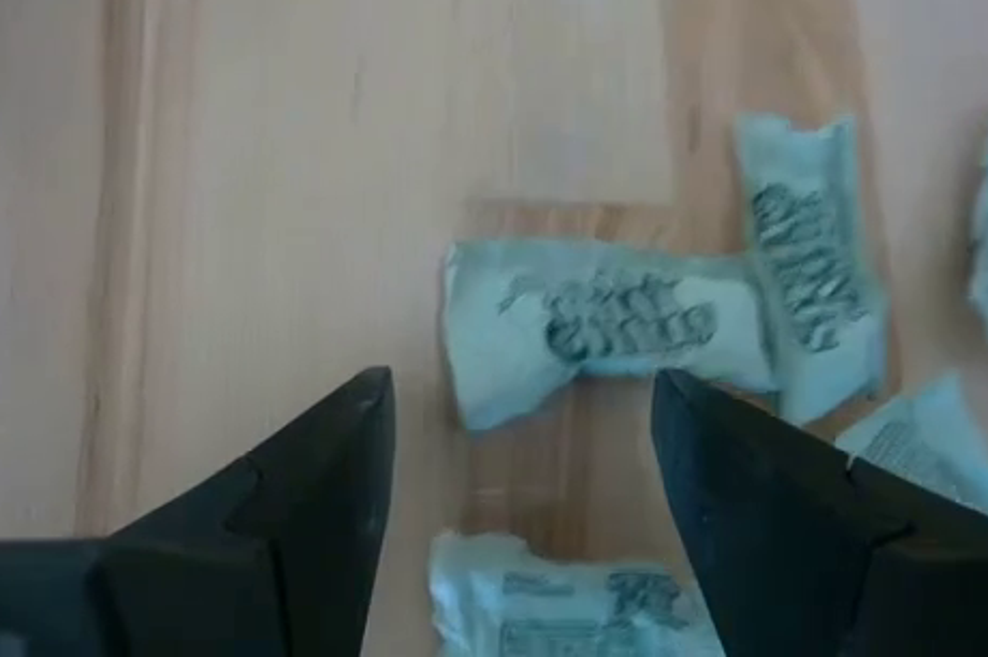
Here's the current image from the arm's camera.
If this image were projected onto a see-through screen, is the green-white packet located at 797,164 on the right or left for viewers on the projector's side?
Right
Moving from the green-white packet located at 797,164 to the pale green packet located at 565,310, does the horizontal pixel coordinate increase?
No
